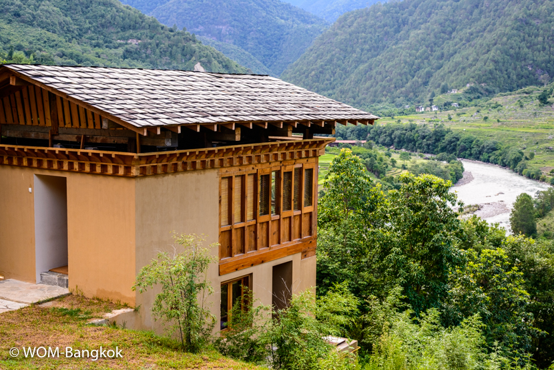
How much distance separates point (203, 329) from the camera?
322 inches

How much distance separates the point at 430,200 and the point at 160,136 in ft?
33.7

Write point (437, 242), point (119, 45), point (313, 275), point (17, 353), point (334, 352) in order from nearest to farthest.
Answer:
point (17, 353) → point (334, 352) → point (313, 275) → point (437, 242) → point (119, 45)

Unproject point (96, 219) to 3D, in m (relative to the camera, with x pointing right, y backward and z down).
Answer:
(-3.12, -9.13, 0.59)

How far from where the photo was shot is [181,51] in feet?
210

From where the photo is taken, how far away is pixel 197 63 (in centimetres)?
6284

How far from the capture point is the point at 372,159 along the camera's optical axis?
5869 centimetres

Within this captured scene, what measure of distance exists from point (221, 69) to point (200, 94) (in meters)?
55.6

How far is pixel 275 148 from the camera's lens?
37.1ft

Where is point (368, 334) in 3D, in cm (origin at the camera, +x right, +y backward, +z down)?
(238, -1377, 389)

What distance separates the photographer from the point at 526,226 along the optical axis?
51.0 m

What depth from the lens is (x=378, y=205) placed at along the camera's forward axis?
1977cm

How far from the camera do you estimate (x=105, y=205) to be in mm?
9000

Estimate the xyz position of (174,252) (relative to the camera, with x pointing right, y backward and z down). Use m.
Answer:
(-1.73, -8.90, 1.13)

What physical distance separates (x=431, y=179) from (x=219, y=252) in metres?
8.79

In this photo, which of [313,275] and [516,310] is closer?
[313,275]

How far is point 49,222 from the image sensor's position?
10.2 metres

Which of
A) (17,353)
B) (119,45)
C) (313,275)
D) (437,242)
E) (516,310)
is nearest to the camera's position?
(17,353)

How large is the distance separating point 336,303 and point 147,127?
230 inches

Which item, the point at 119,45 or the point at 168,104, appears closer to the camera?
the point at 168,104

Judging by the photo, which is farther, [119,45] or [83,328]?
[119,45]

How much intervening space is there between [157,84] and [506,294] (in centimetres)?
1507

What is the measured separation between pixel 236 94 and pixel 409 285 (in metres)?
8.96
